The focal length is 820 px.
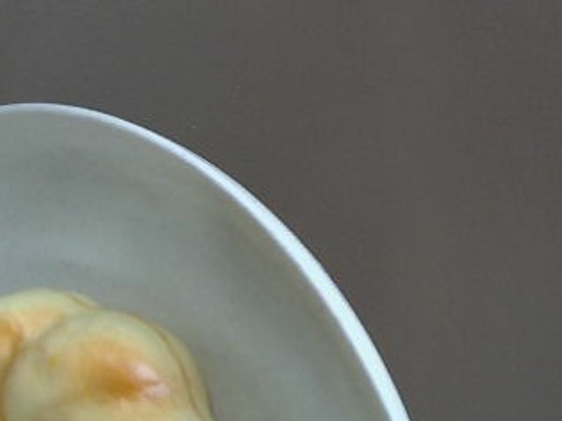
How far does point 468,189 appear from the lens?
1.160 ft

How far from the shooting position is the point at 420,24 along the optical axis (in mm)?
365

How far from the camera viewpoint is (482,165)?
0.350m

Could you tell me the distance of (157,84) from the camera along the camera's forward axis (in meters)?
0.437

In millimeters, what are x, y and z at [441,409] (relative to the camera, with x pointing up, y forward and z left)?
(-86, 359, -70)

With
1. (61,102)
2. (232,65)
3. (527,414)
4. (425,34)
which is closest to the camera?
(527,414)

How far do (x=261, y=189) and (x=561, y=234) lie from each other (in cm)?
14.6

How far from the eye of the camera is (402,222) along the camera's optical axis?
368 millimetres

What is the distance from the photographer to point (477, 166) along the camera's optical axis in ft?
1.154

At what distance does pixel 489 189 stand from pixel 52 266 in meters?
0.204

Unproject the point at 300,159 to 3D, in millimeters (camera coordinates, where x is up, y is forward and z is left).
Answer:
(24, 395, -9)

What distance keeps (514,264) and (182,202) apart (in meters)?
0.202

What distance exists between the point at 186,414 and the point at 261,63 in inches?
9.87

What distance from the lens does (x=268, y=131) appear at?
1.325 ft

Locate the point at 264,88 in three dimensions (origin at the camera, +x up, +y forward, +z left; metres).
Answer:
(0.060, 0.405, 0.008)

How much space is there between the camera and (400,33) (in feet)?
1.214

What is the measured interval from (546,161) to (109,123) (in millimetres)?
214

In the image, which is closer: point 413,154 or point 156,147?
point 156,147

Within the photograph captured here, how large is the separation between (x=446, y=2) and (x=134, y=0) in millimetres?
175

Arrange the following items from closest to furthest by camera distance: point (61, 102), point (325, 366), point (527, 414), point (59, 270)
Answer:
point (325, 366) → point (59, 270) → point (527, 414) → point (61, 102)

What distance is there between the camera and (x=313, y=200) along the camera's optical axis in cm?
39.1

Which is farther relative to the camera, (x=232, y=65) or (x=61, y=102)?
(x=61, y=102)

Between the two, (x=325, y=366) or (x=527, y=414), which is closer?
(x=325, y=366)
